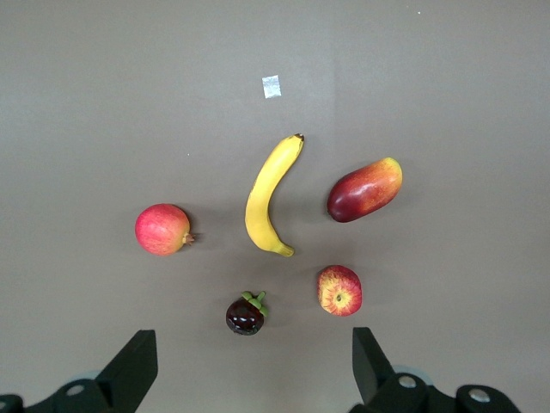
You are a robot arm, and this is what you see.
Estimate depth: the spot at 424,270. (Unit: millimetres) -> about 543 mm
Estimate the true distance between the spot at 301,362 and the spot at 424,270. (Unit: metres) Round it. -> about 0.27 m
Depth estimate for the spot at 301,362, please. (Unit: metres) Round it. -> about 0.59 m
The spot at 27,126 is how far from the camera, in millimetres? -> about 514 mm
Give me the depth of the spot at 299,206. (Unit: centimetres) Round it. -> about 53 cm
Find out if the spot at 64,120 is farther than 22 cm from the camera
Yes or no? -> yes
